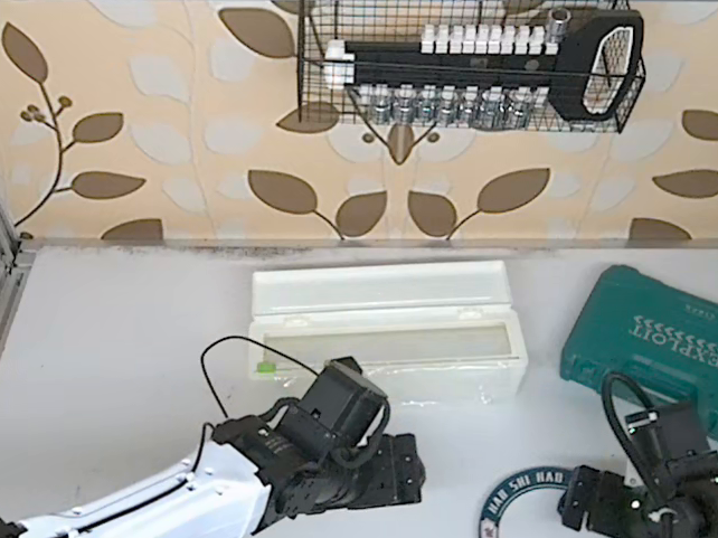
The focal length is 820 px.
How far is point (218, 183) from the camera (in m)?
1.188
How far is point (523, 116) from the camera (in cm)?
90.5
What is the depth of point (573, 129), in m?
0.908
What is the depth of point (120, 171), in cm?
116.5
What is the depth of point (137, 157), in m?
1.143
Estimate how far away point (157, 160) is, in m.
1.155
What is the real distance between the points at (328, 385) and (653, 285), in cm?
63.5
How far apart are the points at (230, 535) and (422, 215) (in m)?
0.736
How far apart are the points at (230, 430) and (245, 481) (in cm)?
5.7
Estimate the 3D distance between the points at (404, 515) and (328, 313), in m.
0.271
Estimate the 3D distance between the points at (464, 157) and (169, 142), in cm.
40.7
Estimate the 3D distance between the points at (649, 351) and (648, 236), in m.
0.288
